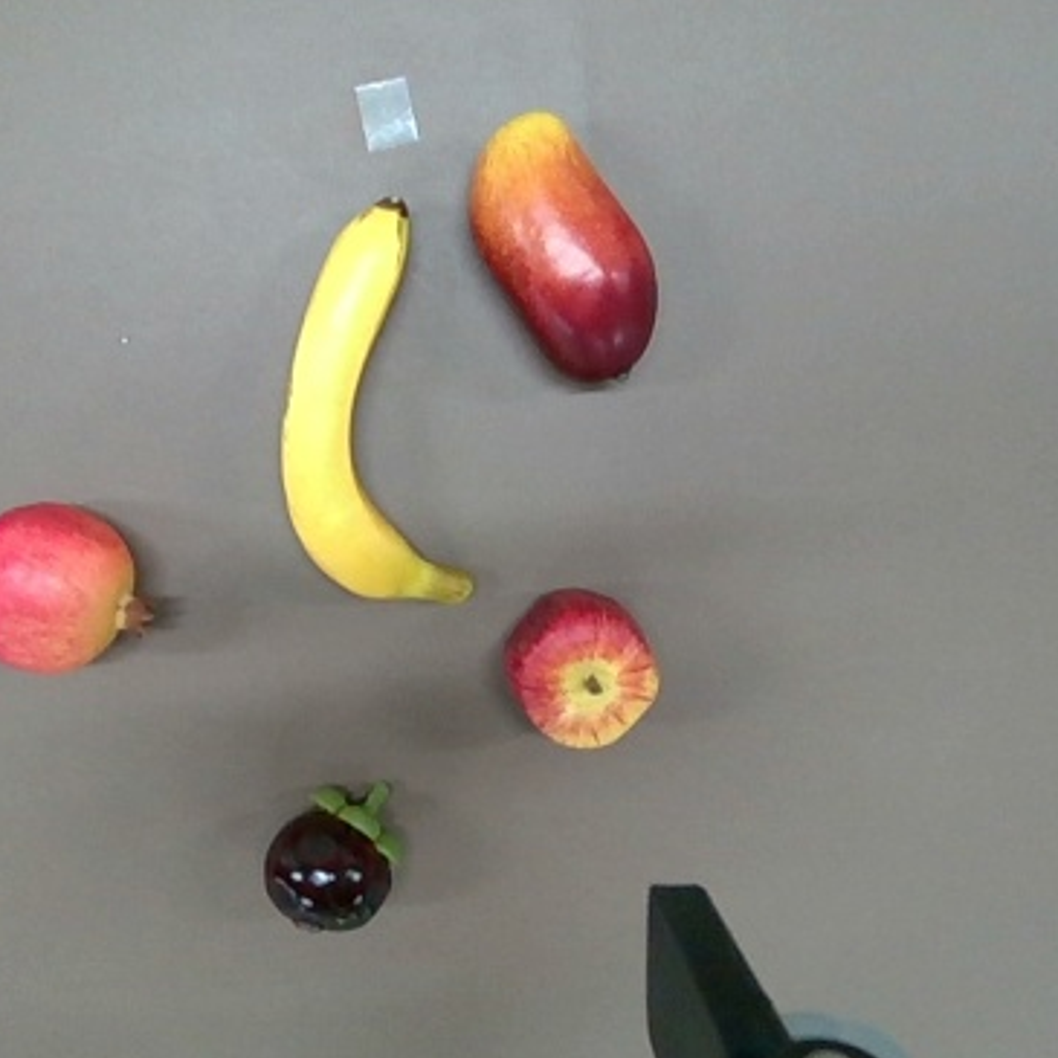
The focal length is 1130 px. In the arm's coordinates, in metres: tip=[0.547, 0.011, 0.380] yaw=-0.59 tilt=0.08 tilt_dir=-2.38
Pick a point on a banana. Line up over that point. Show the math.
Banana: at (363, 552)
Going straight down, the gripper lands at: (386, 490)
Gap right in the image ≈ -0.010 m
Gap up in the image ≈ -0.024 m
Image right, in the arm's axes = (cos(yaw), sin(yaw)) = (cos(-0.59), sin(-0.59)) = (0.831, -0.556)
Image up, in the arm's axes = (-sin(yaw), cos(yaw)) = (0.556, 0.831)
Move = gap right × image right + gap up × image up = -0.010 × (0.831, -0.556) + (-0.024) × (0.556, 0.831) = (-0.022, -0.014) m
Goal = tip + move = (0.547, 0.011) + (-0.022, -0.014) = (0.525, -0.003) m
Distance to move = √((-0.022)² + (-0.014)²) = 0.026 m
Already lined up (within 0.02 m)? 0.026 ≥ 0.02, so no
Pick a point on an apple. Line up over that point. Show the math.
Apple: at (575, 653)
Going straight down, the gripper lands at: (386, 490)
Gap right in the image ≈ 0.083 m
Gap up in the image ≈ -0.065 m
Image right, in the arm's axes = (cos(yaw), sin(yaw)) = (cos(-0.59), sin(-0.59)) = (0.831, -0.556)
Image up, in the arm's axes = (-sin(yaw), cos(yaw)) = (0.556, 0.831)
Move = gap right × image right + gap up × image up = 0.083 × (0.831, -0.556) + (-0.065) × (0.556, 0.831) = (0.033, -0.100) m
Goal = tip + move = (0.547, 0.011) + (0.033, -0.100) = (0.580, -0.089) m
Distance to move = √(0.033² + (-0.100)²) = 0.105 m
Already lined up (within 0.02 m)? 0.105 ≥ 0.02, so no
